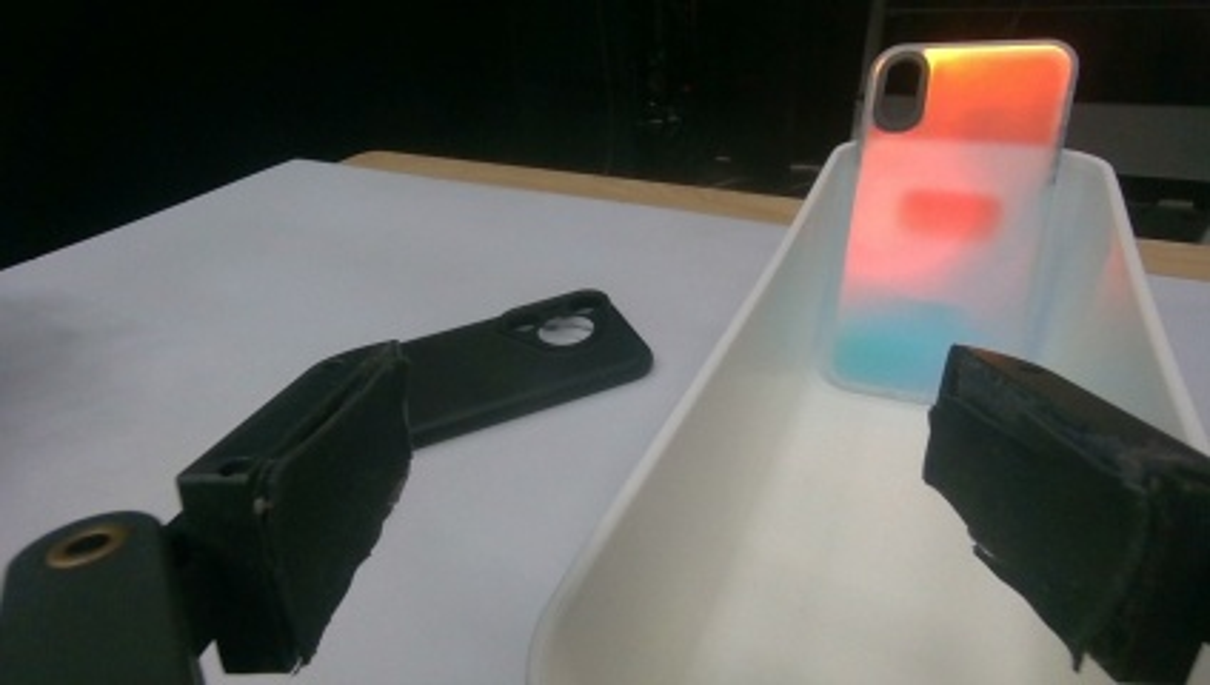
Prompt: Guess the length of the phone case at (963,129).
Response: Approx. 14.5 centimeters.

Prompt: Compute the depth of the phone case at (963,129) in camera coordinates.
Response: Approx. 25.1 centimeters.

